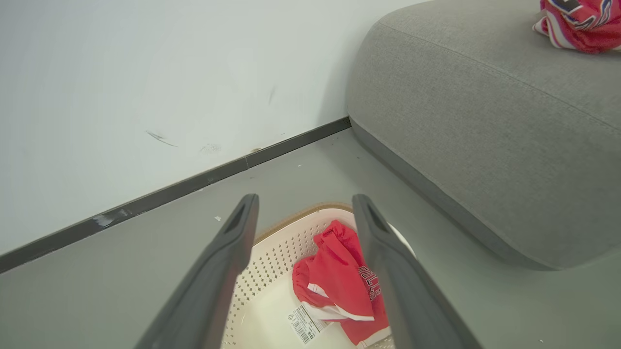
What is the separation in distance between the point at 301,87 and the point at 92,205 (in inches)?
21.68

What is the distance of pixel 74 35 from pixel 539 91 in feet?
2.142

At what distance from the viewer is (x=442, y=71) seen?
15.29 inches

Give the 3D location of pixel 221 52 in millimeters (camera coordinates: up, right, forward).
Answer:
(223, -169, 447)

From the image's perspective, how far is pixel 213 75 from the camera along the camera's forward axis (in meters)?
0.468

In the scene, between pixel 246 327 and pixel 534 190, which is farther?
pixel 246 327

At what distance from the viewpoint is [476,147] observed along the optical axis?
1.234 ft

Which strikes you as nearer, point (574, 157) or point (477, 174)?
point (574, 157)

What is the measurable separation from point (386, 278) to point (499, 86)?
1.275 feet

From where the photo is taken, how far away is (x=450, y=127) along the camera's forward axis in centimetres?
40.1

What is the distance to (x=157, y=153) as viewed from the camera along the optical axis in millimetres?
516

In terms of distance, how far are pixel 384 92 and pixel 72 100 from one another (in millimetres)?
565

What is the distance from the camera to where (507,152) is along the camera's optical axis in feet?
1.113

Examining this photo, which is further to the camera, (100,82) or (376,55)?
(376,55)

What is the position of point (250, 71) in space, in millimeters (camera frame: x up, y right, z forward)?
(208, -127, 503)

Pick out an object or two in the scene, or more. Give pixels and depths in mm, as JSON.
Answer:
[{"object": "shorts", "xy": [339, 277], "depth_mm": 354}]

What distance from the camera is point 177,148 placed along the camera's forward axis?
0.535 metres

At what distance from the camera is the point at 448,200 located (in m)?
0.483
